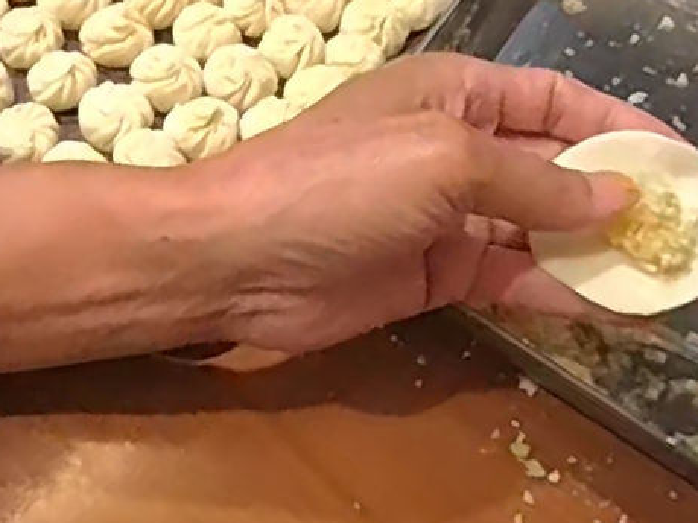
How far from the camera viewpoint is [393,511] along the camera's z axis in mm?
323

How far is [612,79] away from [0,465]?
31.2 cm

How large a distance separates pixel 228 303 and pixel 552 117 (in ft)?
0.402

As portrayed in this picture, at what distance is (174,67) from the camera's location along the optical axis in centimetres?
34.8

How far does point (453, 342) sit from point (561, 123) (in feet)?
0.332

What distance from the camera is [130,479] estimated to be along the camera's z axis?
314 mm

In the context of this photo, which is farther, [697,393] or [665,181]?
[697,393]

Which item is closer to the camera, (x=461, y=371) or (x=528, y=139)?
(x=528, y=139)

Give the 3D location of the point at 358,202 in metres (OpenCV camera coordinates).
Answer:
(0.002, -0.015, 0.229)

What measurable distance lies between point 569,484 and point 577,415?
0.026 metres

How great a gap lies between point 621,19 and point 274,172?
273mm

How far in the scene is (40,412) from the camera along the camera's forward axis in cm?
31.8

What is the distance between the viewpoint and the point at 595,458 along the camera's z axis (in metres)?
0.346

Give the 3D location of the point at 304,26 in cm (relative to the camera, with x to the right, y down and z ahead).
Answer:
(-1.9, -10.0, 36.7)

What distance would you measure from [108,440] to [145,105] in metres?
0.128

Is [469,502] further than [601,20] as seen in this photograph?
No

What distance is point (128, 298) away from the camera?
0.806 feet

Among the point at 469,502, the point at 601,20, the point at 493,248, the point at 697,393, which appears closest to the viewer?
the point at 493,248

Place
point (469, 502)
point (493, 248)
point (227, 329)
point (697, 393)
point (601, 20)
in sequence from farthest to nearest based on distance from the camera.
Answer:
point (601, 20)
point (697, 393)
point (469, 502)
point (493, 248)
point (227, 329)

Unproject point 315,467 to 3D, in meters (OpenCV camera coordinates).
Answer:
(-0.013, 0.072, 0.325)

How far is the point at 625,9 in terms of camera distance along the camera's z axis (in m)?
0.442

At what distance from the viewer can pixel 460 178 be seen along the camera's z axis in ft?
0.767

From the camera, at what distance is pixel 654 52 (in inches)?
17.01
